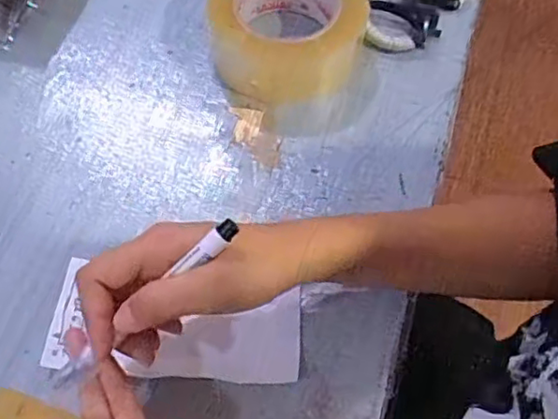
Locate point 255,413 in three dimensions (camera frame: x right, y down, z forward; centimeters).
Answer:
(-1.5, 11.9, 37.4)

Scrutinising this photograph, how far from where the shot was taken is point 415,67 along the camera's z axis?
504 millimetres

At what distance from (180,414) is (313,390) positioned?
8.0 cm

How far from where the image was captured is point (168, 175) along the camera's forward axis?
0.448 m

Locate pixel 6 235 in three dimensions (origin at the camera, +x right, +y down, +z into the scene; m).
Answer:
(-0.192, 0.018, 0.424)

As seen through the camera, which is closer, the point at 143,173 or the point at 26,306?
the point at 26,306

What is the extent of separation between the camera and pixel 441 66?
1.650 feet

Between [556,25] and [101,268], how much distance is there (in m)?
1.393

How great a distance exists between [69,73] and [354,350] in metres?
0.306

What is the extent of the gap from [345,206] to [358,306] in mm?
74

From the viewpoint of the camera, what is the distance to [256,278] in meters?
0.315

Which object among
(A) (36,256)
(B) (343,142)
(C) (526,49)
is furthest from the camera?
(C) (526,49)

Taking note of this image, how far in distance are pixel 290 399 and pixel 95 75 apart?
11.55 inches

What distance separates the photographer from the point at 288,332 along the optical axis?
0.400 meters

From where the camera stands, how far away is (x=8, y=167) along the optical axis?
45.0 cm

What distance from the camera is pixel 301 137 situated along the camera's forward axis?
18.50 inches

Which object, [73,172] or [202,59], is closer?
[73,172]

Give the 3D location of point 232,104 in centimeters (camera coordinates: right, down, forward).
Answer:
(-3.7, -8.2, 48.1)

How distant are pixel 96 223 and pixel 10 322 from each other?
0.282ft

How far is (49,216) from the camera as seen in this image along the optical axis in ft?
1.419

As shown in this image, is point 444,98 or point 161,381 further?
point 444,98

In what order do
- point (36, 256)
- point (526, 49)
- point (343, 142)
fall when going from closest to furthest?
point (36, 256) < point (343, 142) < point (526, 49)

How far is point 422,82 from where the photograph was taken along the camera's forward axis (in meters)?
0.496
